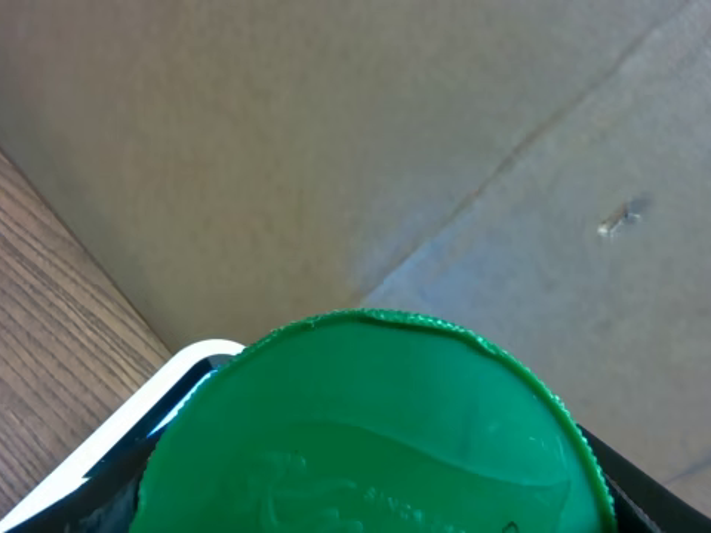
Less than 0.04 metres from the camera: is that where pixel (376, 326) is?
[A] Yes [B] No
B

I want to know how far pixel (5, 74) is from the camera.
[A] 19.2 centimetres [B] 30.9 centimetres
B

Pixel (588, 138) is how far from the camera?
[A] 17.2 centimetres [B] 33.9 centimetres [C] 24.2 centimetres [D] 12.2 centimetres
A

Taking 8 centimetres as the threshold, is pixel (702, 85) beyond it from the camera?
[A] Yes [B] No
A

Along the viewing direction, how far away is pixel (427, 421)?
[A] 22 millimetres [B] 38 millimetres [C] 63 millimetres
C

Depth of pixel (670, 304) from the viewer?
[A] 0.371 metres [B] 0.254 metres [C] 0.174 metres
C

